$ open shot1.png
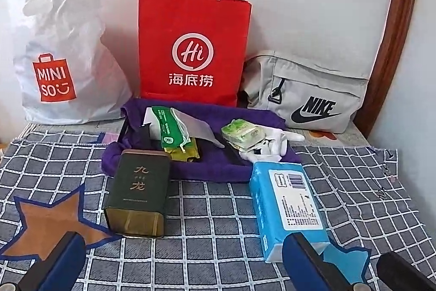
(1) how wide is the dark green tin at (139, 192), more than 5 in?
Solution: no
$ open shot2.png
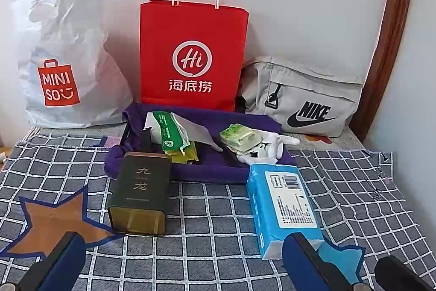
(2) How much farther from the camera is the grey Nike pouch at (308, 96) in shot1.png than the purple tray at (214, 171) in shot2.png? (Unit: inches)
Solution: 4.2
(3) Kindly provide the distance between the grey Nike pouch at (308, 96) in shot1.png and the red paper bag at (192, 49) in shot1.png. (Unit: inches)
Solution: 11.6
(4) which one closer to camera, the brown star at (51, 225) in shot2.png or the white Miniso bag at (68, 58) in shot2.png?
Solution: brown star
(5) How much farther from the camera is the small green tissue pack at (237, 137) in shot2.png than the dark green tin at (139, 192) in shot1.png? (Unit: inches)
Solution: 7.1
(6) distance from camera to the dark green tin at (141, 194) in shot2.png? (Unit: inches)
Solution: 14.2
